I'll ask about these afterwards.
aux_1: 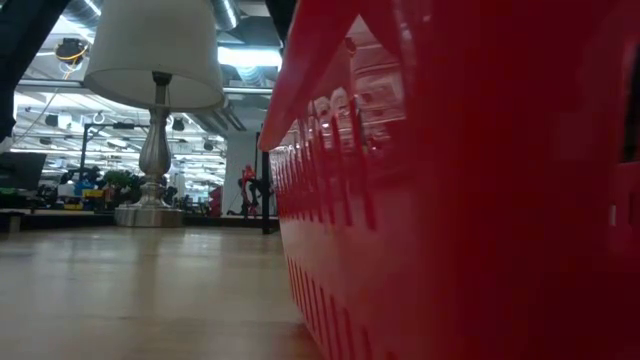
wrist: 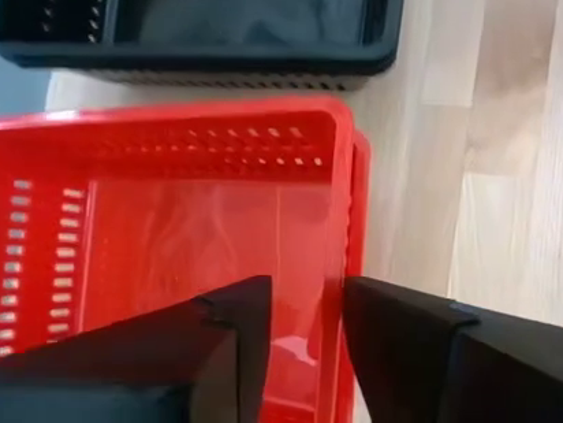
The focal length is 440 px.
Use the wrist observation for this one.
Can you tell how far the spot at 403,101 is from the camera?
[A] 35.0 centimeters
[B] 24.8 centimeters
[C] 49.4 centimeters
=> [A] 35.0 centimeters
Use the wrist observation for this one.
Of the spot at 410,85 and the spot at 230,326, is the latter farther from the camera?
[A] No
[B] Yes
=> [A] No
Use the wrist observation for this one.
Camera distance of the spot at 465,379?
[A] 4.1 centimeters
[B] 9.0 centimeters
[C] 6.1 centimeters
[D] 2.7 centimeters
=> [C] 6.1 centimeters
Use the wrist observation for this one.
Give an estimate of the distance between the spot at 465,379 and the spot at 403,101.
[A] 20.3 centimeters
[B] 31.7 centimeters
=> [B] 31.7 centimeters
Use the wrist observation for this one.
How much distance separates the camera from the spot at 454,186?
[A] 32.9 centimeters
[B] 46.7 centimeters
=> [A] 32.9 centimeters
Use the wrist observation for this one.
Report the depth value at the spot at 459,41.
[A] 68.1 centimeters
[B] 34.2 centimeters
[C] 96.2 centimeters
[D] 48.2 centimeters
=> [B] 34.2 centimeters
